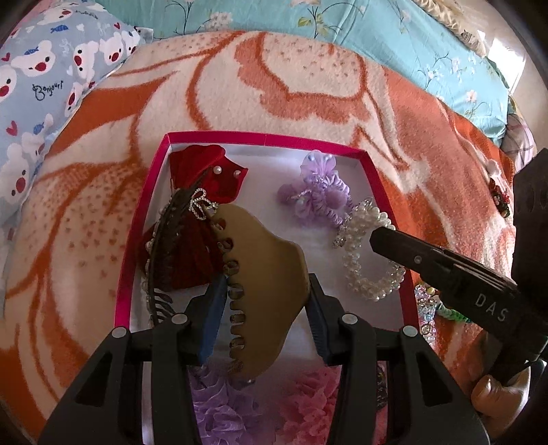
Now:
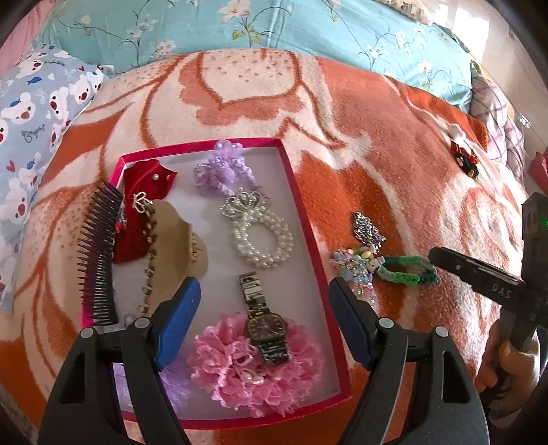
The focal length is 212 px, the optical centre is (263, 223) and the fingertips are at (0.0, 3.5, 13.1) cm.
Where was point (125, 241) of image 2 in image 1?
[179, 259]
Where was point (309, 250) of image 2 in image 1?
[403, 283]
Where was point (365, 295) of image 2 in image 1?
[428, 331]
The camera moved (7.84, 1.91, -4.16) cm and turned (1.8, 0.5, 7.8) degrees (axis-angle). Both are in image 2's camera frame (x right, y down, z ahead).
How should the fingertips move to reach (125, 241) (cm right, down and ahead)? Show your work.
Same point in image 1: (179, 259)
Lens distortion: too large to triangulate
Estimated depth ≈ 17.2 cm
Right of the camera ≈ -13.3 cm
Down from the camera ≈ 1.7 cm
From the fingertips = (right, down, depth) − fingertips = (-13.3, 1.7, 17.2) − (0.0, 3.5, 13.1) = (-13.3, -1.8, 4.1) cm
Would closing now pinch that exact spot? no
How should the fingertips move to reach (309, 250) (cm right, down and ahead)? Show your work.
Same point in image 1: (403, 283)
Lens distortion: too large to triangulate
Estimated depth ≈ 18.4 cm
Right of the camera = (x − centre x) × depth / focal length = (309 − 263) × 18.4 / 212 = 4.0 cm
Down from the camera = (y − centre y) × depth / focal length = (250 − 223) × 18.4 / 212 = 2.3 cm
From the fingertips = (right, down, depth) − fingertips = (4.0, 2.3, 18.4) − (0.0, 3.5, 13.1) = (4.0, -1.2, 5.3) cm
Would closing now pinch that exact spot? no
